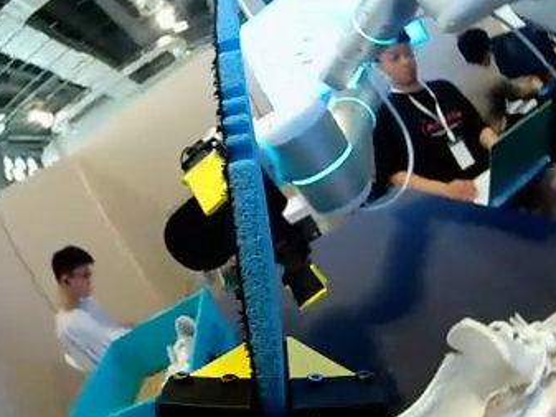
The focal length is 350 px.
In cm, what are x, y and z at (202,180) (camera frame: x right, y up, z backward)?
(-4.4, 1.6, -20.1)

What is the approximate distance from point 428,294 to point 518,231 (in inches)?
8.32

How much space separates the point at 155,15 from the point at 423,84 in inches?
244.61

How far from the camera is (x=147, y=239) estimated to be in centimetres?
272.9

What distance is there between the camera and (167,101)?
2.41 meters

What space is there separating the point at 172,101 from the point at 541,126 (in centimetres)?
230.3

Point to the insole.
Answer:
(249, 200)

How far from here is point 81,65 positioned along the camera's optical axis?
5.33 m

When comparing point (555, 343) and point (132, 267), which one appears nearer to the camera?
point (555, 343)

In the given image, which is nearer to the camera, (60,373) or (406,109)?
(406,109)

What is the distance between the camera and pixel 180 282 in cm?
278.5

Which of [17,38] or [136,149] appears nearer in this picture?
[136,149]

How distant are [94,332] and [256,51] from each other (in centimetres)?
189.9

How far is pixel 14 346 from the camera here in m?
1.51

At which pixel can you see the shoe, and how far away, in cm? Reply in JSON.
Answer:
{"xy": [504, 379], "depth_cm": 23.4}

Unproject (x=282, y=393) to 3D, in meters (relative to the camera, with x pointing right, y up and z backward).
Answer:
(0.001, -0.045, -0.077)

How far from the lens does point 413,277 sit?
62.4 cm

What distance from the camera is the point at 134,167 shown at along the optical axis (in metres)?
2.57

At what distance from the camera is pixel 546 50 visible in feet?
5.36
